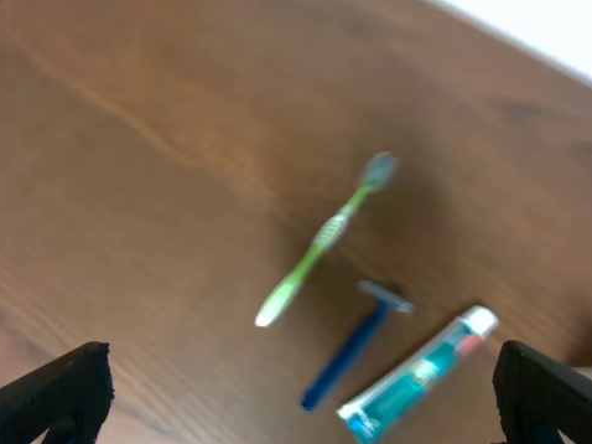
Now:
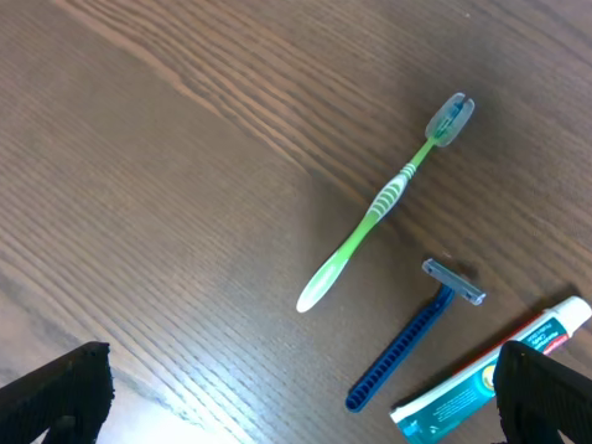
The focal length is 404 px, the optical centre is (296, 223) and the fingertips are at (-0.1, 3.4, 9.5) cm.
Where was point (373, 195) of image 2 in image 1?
[317, 229]
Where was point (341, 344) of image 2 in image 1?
[294, 353]
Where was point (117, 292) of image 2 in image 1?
[97, 314]
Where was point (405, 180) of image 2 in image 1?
[343, 217]
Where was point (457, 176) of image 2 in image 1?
[387, 216]
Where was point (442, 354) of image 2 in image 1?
[379, 358]
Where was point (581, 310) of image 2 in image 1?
[486, 318]
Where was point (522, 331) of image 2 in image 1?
[440, 335]
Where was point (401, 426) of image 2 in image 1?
[349, 421]
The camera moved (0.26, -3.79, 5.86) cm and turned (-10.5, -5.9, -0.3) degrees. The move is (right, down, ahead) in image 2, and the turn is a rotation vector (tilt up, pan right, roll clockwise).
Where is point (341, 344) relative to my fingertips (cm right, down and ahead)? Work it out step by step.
In image 1: (294, 353)
Lens distortion: small
Corrected for the turn = (294, 353) rotated by (10.5, 5.9, 0.3) degrees = (335, 275)
Parallax in y = 275 - 344 = -69 px
Pixels from centre = 275 - 223 = 52 px
Depth = (focal length * move down - pixels from centre * move ahead) / parallax = (404 * (-3.79) - 52 * 5.86) / (-69) = (-1531.16 - 304.72) / (-69) = -1835.88 / (-69) = 26.6 cm
Right of the camera = (x - centre x) * depth / focal length = (341 - 296) * 26.6 / 404 = 3.0 cm
Down from the camera = (y - centre y) * depth / focal length = (344 - 223) * 26.6 / 404 = 8.0 cm
Offset = (right, down, depth) - fingertips = (3.0, 8.0, 26.6) - (-0.1, 3.4, 9.5) = (3.1, 4.6, 17.1) cm
Between the fingers? no
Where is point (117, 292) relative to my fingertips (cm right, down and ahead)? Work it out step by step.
In image 1: (97, 314)
Lens distortion: small
Corrected for the turn = (97, 314) rotated by (10.5, 5.9, 0.3) degrees = (150, 235)
Parallax in y = 235 - 292 = -57 px
Pixels from centre = 235 - 223 = 12 px
Depth = (focal length * move down - pixels from centre * move ahead) / parallax = (404 * (-3.79) - 12 * 5.86) / (-57) = (-1531.16 - 70.32) / (-57) = -1601.48 / (-57) = 28.1 cm
Right of the camera = (x - centre x) * depth / focal length = (117 - 296) * 28.1 / 404 = -12.5 cm
Down from the camera = (y - centre y) * depth / focal length = (292 - 223) * 28.1 / 404 = 4.8 cm
Offset = (right, down, depth) - fingertips = (-12.5, 4.8, 28.1) - (-0.1, 3.4, 9.5) = (-12.4, 1.4, 18.6) cm
Between the fingers? no
